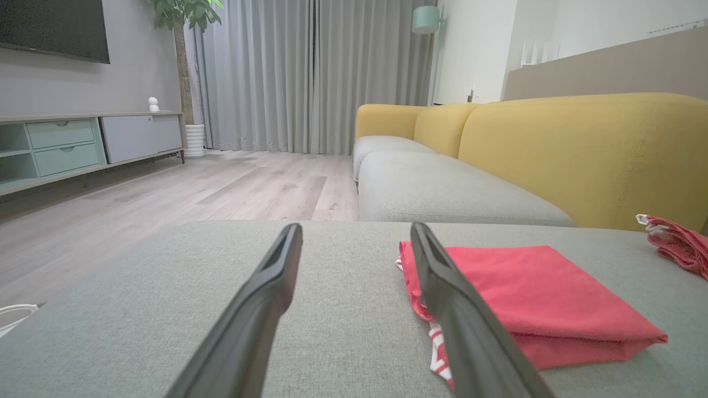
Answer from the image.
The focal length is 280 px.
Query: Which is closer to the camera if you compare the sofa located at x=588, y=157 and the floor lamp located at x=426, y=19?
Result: sofa
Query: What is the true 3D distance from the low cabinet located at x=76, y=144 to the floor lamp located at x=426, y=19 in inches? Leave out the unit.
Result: 122.7
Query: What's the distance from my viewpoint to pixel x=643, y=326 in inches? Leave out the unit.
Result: 8.7
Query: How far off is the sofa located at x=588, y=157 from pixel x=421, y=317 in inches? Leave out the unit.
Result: 31.7
